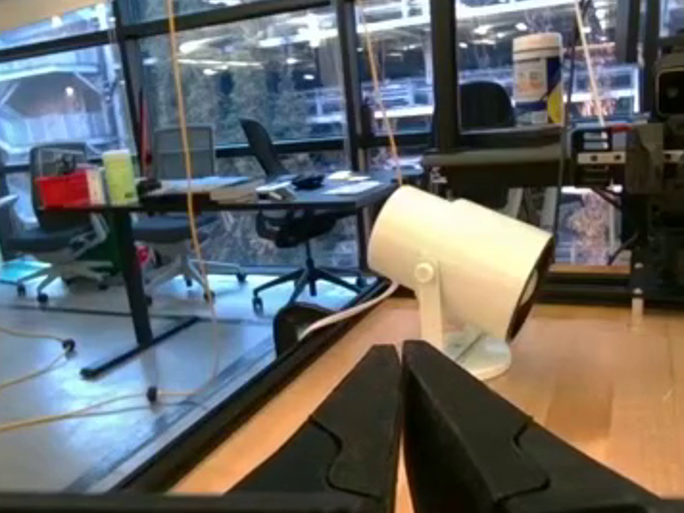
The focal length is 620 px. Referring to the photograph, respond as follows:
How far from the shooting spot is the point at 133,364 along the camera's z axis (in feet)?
10.09

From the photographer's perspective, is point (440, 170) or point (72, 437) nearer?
point (440, 170)

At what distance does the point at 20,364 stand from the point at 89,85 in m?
2.02

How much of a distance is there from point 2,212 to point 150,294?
1598 mm

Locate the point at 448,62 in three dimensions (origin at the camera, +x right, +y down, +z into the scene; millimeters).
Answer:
(199, -361, 1159)

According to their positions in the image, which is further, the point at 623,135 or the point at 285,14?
the point at 285,14

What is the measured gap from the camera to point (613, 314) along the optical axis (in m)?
0.70

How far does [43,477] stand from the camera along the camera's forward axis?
2.15m

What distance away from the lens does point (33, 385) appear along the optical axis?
2910 millimetres

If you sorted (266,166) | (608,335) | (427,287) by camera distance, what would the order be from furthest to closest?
(266,166), (608,335), (427,287)

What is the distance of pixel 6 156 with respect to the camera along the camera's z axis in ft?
15.20

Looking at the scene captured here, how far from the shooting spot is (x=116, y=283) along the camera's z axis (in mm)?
4407

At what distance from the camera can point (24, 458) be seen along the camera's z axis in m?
2.28

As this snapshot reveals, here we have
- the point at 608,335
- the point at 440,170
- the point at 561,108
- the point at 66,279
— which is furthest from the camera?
the point at 66,279

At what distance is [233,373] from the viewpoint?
2.87m

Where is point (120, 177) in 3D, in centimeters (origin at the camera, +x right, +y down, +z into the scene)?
(-92.3, -32.7, 259.3)

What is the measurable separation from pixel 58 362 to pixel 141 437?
3.535ft

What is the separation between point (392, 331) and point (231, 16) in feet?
11.53

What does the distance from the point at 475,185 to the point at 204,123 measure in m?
3.20

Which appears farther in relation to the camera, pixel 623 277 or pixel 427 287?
pixel 623 277

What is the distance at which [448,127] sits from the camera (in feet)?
3.91

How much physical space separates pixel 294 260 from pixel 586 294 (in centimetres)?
333.6

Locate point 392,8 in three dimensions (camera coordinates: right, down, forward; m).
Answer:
(0.283, -1.375, 3.455)
